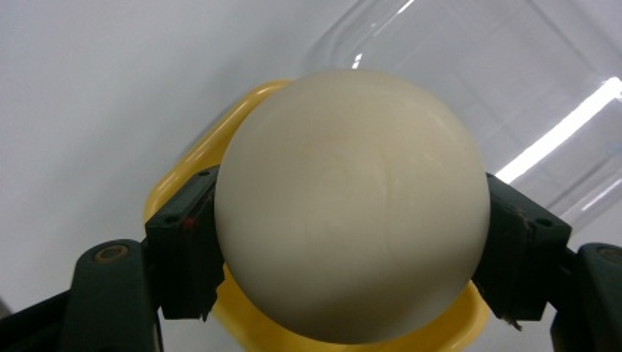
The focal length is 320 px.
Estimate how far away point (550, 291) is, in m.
0.069
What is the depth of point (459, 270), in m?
0.073
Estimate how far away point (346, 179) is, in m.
0.068
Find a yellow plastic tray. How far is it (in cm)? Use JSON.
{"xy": [449, 333], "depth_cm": 13.0}
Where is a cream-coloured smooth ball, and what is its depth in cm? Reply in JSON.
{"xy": [352, 201], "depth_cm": 6.8}
